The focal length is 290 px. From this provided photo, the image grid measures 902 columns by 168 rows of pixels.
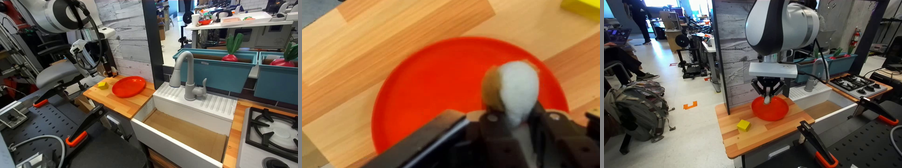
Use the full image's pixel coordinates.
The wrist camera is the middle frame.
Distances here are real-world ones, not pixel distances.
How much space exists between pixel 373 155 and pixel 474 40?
0.17m

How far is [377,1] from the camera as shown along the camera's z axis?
0.25 meters

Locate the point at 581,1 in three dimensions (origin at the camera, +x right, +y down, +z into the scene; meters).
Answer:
(0.100, -0.063, 0.216)

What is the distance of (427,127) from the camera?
0.12m

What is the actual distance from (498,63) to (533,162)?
0.459 ft

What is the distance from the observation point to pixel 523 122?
0.464ft

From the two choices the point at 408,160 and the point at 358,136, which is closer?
the point at 408,160

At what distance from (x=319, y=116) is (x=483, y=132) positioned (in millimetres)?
233

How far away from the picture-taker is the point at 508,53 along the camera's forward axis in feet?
0.83

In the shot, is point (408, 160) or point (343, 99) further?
point (343, 99)

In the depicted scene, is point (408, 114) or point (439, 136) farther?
point (408, 114)

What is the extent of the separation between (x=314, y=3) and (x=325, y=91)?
0.65m

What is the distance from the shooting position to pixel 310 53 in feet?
0.89

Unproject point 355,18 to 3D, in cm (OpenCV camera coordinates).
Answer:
(-8.4, -5.8, 25.9)

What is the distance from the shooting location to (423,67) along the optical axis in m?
0.27

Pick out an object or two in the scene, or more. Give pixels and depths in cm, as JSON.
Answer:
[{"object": "orange plate", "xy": [430, 84], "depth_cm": 27.3}]

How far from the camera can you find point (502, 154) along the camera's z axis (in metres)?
0.10

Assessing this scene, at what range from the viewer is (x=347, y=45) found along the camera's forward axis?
10.56 inches
